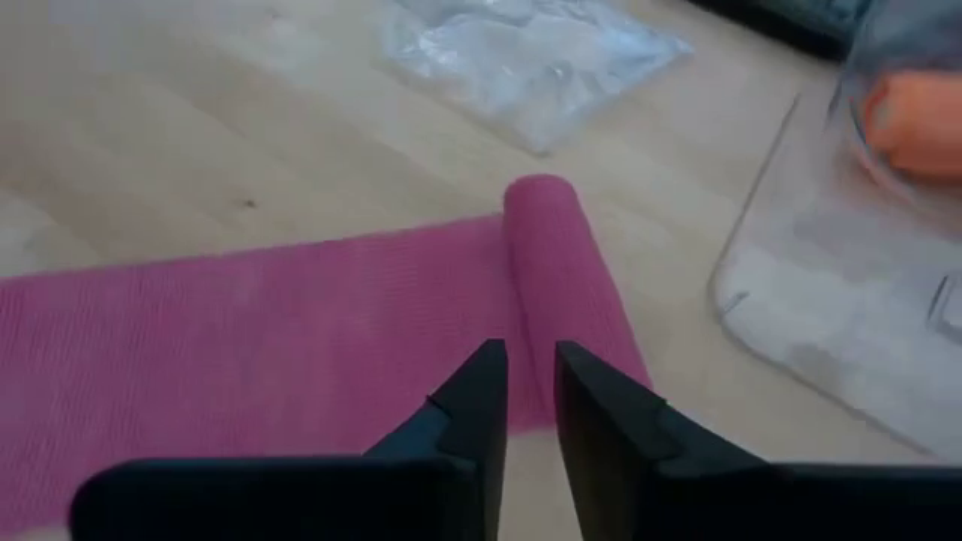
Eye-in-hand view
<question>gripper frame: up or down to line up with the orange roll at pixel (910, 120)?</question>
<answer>up</answer>
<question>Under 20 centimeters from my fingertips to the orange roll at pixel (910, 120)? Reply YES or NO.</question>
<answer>NO</answer>
